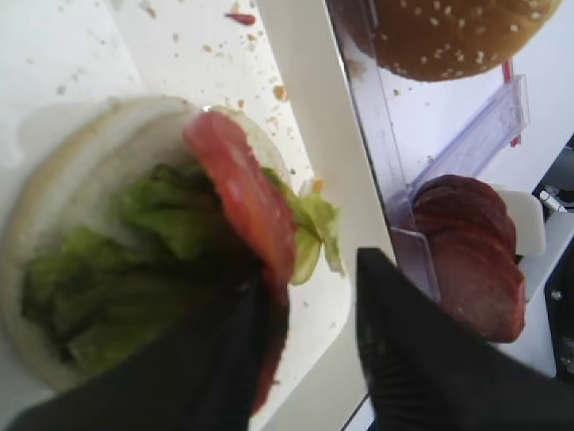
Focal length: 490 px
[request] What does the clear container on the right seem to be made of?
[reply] It seems to be made of transparent plastic.
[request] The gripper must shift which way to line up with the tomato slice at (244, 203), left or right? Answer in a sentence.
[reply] To grasp the tomato slice at (244, 203), the jaws have to slide left.
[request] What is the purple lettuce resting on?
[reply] The lettuce is green, on a bun.
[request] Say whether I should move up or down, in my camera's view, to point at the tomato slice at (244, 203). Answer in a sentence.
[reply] To point straight at the tomato slice at (244, 203), the robot's hand shifts in its camera picture up.
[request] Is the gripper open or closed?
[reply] The gripper looks open, with a gap between its dark fingers.
